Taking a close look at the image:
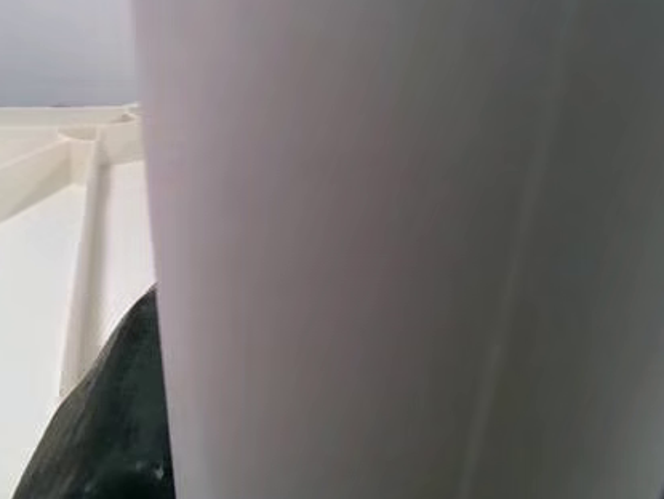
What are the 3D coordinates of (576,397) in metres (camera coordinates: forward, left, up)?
(0.053, -0.019, -0.012)

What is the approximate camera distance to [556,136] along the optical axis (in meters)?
0.042

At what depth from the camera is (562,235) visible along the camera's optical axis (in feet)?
0.150

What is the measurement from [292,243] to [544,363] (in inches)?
0.85

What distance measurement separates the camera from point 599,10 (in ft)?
0.129

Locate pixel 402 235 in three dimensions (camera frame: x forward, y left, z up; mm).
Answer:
(45, -5, 1)

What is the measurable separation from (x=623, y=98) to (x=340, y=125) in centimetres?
1.8

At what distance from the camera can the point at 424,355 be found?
50 mm

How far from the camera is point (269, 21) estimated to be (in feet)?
0.135

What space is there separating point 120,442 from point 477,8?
0.157 feet

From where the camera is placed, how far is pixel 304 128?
0.043 metres

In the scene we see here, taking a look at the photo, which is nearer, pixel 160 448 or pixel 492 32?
pixel 492 32

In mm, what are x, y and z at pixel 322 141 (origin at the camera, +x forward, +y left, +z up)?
(44, 1, 7)

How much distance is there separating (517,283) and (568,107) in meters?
0.013

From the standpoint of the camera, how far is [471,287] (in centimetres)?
4.7

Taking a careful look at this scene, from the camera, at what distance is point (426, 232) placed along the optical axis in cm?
4.5

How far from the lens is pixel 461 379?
51mm
